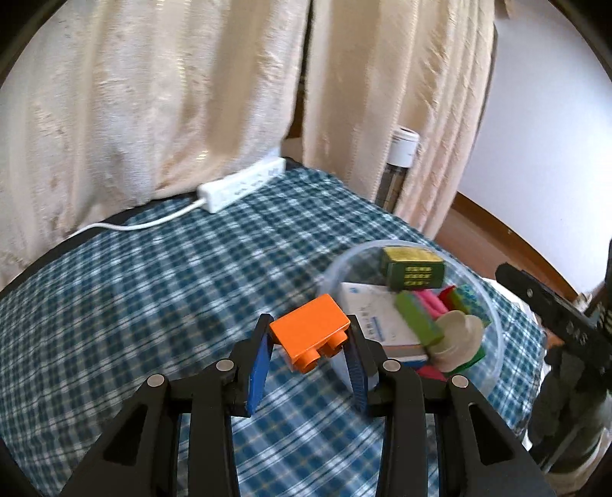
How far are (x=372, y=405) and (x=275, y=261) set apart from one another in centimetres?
24.3

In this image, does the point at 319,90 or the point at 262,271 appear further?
the point at 319,90

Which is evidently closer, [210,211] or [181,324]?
[181,324]

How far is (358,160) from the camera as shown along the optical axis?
1.737 feet

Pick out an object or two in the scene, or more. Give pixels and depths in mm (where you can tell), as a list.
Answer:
- checked cloth [160, 305]: 228 mm
- orange brick [310, 332]: 101 mm
- clear bowl [493, 356]

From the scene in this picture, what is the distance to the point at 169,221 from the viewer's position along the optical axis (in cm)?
33.5

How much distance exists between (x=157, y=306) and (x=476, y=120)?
5.148 feet

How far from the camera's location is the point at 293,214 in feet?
1.231

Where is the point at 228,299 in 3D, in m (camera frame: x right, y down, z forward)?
(-0.086, 0.045, 0.247)

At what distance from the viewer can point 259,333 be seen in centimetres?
9.7

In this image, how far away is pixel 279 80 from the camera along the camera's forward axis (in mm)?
272

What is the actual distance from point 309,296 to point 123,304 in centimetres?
22.9

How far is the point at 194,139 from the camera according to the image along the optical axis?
0.359 metres

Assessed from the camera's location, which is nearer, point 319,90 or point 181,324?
point 181,324

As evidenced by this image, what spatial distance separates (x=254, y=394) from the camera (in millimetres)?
70

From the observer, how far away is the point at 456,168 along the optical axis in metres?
1.096

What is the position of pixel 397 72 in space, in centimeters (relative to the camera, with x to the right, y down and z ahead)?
(19.2, -39.4, 35.2)

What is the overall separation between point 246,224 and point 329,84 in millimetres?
393
